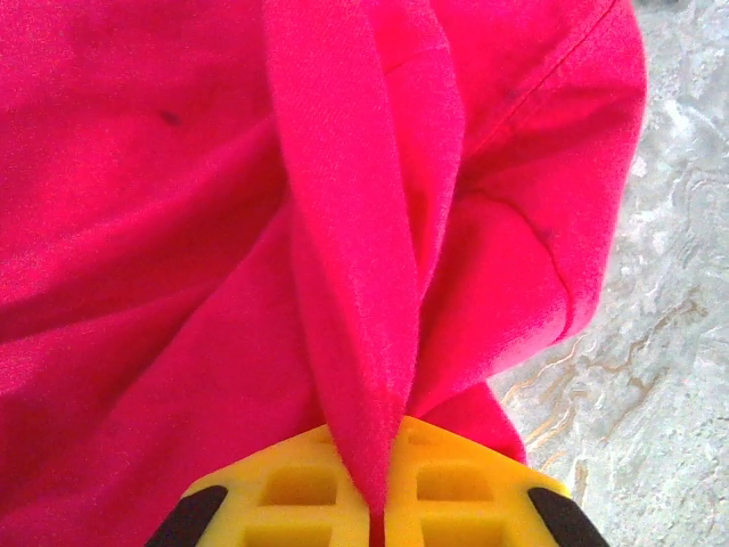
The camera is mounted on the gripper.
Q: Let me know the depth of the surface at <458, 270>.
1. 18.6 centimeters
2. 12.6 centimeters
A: 2. 12.6 centimeters
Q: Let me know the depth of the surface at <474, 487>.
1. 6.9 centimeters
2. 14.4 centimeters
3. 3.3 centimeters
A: 1. 6.9 centimeters
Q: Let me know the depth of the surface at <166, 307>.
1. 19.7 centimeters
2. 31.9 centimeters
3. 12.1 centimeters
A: 3. 12.1 centimeters
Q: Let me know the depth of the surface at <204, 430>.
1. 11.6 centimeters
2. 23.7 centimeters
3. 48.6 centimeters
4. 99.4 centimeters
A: 1. 11.6 centimeters
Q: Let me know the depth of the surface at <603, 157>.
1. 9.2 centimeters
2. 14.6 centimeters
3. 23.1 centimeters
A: 2. 14.6 centimeters
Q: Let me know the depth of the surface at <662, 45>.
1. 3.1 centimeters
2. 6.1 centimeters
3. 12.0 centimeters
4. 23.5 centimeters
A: 4. 23.5 centimeters
